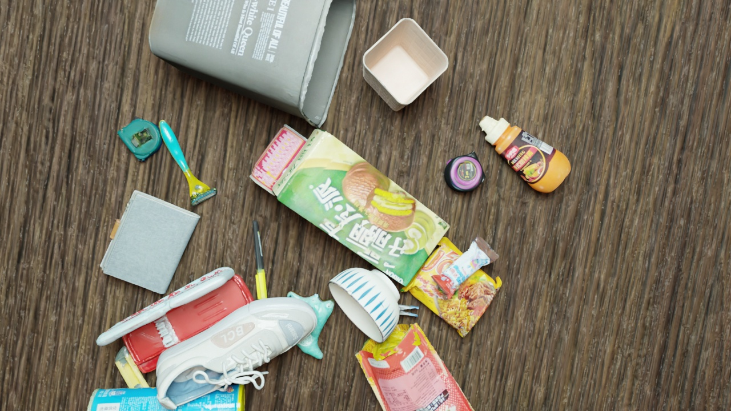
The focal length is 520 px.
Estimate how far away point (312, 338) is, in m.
0.789
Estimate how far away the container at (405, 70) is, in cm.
75.0
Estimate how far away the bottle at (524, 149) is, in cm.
79.2
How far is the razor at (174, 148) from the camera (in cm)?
78.3
